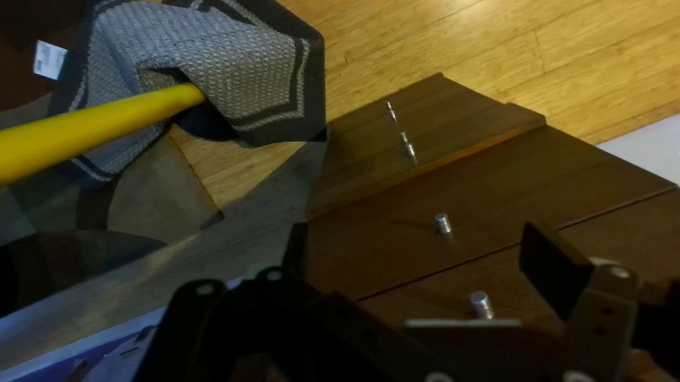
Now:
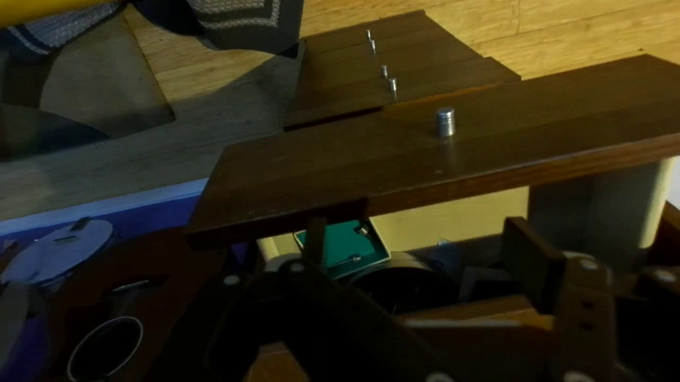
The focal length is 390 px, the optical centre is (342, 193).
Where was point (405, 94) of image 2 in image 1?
[424, 156]
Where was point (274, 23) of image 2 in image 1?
[301, 114]
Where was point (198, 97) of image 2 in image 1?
[242, 193]
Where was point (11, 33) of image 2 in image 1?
[79, 168]
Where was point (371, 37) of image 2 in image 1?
[391, 108]
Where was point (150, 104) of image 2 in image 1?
[199, 207]
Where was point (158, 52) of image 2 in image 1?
[202, 160]
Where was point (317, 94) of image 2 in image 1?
[340, 172]
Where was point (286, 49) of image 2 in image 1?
[315, 134]
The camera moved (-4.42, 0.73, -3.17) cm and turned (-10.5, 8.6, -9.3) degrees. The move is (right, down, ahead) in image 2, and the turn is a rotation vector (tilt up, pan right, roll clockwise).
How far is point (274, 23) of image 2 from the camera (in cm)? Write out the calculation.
In image 1: (301, 114)
Lens distortion: small
With the camera's turn undone = (301, 114) rotated by (10.5, -8.6, 9.3) degrees = (257, 22)
Disparity in x = 257 − 274 = -17 px
Pixels from centre = 257 − 342 = -85 px
Depth = (focal length × move right − pixels from centre × move ahead) ÷ disparity = (390 × (-4.42) − (-85) × (-3.17)) ÷ (-17) = (-1723.8 − 269.45) ÷ (-17) = -1993.25 ÷ (-17) = 117.2 cm
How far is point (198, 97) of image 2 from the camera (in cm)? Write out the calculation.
In image 1: (242, 193)
Lens distortion: small
With the camera's turn undone = (242, 193) rotated by (10.5, -8.6, 9.3) degrees = (181, 96)
Disparity in x = 181 − 198 = -17 px
Pixels from centre = 181 − 342 = -161 px
Depth = (focal length × move right − pixels from centre × move ahead) ÷ disparity = (390 × (-4.42) − (-161) × (-3.17)) ÷ (-17) = (-1723.8 − 510.37) ÷ (-17) = -2234.17 ÷ (-17) = 131.4 cm
